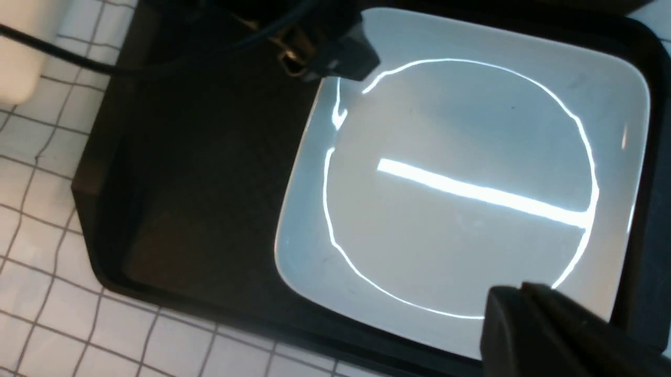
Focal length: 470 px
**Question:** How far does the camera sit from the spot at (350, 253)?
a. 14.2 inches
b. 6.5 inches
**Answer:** a

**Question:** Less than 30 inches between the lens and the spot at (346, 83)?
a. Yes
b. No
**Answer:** a

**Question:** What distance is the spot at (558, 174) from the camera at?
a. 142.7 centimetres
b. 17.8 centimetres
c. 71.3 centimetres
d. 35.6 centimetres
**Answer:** d

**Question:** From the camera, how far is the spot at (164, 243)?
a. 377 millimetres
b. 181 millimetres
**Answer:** a

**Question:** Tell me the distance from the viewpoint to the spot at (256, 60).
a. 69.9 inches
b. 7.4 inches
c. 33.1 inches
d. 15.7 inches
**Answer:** d

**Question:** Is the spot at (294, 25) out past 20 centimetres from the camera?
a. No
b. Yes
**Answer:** b

